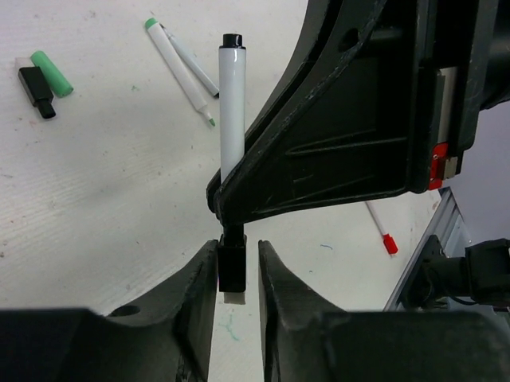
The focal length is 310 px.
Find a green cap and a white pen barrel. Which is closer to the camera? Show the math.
Green cap: pixel (60, 87), depth ≈ 21.9 cm
White pen barrel: pixel (233, 52), depth ≈ 10.9 cm
Compare the depths: 10.9 < 21.9
Answer: white pen barrel
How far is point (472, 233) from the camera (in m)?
0.742
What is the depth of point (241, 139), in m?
0.119
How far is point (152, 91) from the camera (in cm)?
27.7
